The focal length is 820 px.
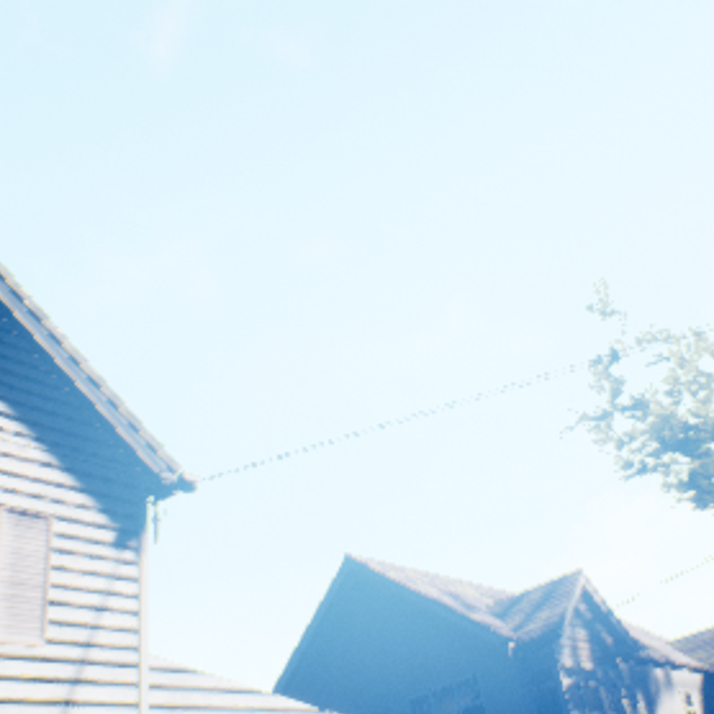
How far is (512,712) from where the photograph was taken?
74.5 ft

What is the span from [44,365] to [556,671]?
1732cm

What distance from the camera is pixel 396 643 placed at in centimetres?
2626

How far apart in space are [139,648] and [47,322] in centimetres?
447

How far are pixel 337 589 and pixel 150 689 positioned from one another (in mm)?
18162

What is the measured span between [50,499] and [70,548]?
676 mm

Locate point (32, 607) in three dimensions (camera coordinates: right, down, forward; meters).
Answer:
(-3.72, 2.95, 9.87)

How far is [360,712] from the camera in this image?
2630 cm

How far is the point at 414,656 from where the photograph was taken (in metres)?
25.6

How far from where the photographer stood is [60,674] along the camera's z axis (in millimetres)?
9759

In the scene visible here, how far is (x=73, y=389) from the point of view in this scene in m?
11.8

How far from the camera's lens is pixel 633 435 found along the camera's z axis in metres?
37.1

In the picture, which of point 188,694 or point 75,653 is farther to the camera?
point 188,694

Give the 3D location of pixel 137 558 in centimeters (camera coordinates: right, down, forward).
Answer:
(-289, 275, 1130)

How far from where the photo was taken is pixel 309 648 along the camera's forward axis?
28674 mm

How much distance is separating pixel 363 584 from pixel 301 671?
387 cm

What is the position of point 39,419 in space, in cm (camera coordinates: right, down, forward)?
(-411, 87, 1124)

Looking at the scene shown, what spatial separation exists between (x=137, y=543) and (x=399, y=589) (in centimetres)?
1627

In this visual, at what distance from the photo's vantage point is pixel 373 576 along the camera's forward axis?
27168 millimetres
